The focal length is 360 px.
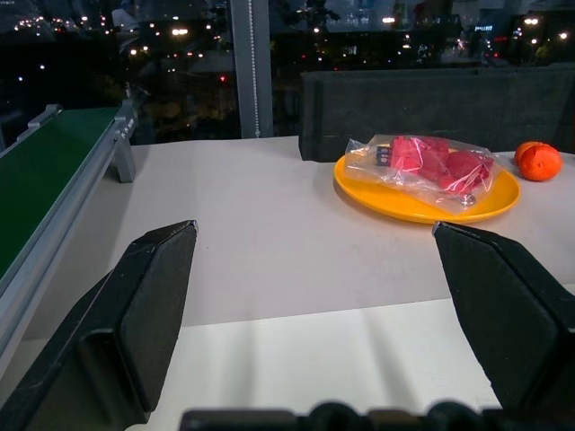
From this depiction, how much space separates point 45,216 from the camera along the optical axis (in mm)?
214

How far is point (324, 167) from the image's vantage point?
0.45m

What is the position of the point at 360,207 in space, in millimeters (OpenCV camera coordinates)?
(74, -11, 360)

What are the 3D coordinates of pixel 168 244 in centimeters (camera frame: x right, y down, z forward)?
(-2.7, 0.6, 8.1)

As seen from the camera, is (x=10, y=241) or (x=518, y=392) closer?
(x=518, y=392)

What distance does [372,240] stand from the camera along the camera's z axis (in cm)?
31.1

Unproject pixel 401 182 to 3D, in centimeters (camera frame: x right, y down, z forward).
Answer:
(11.0, -3.5, 34.5)

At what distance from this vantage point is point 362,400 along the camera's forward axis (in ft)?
0.58

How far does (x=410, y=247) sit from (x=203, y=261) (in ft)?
0.56

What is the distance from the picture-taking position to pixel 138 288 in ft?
0.21

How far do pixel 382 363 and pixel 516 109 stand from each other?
42.6cm

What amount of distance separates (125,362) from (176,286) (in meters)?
0.03

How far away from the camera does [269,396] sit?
18.2 centimetres

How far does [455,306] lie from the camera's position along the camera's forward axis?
0.307 feet

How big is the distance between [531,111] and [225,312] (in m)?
0.48

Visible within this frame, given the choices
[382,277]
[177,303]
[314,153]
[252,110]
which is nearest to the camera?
[177,303]

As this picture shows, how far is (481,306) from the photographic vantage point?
0.08m

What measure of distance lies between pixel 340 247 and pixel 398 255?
0.157ft

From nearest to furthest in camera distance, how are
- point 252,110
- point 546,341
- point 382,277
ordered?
point 546,341, point 382,277, point 252,110

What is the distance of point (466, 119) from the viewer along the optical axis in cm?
45.8

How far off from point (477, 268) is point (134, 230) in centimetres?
28.7
